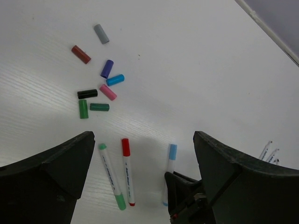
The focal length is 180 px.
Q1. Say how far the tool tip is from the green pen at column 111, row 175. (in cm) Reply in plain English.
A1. The gap between the jaw tips and the green pen at column 111, row 175 is about 19.2 centimeters.

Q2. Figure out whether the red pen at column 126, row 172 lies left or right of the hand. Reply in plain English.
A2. In this image, the red pen at column 126, row 172 sits on the gripper's left.

